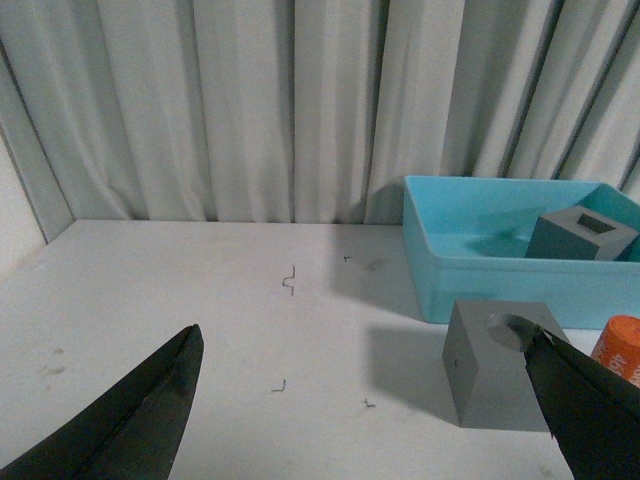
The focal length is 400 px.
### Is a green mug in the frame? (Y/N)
N

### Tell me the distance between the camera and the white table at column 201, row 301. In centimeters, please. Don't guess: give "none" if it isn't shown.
roughly 51.9 centimeters

